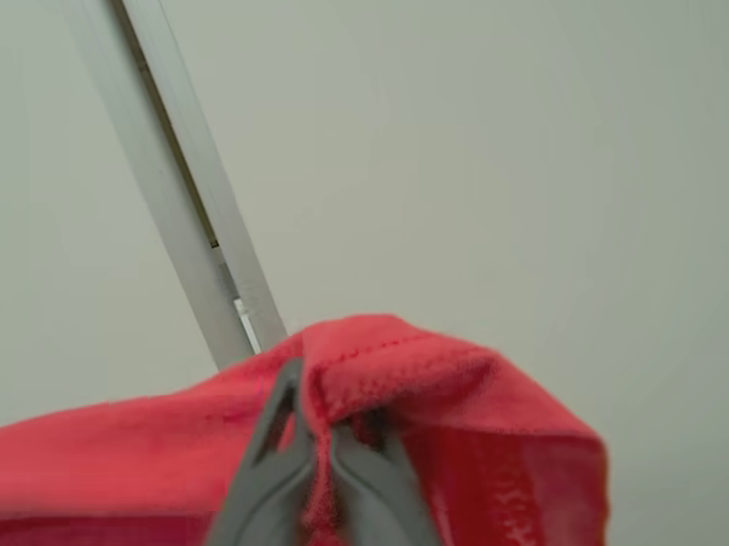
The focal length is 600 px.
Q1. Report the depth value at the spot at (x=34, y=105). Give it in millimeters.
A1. about 552 mm

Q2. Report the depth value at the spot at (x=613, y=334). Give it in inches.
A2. about 20.9 in

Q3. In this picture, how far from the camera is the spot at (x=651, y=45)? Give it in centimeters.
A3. about 48.5 cm

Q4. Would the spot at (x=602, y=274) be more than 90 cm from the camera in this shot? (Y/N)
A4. N

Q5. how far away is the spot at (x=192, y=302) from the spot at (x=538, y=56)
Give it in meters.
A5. about 0.373 m

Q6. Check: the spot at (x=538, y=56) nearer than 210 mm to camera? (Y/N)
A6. N

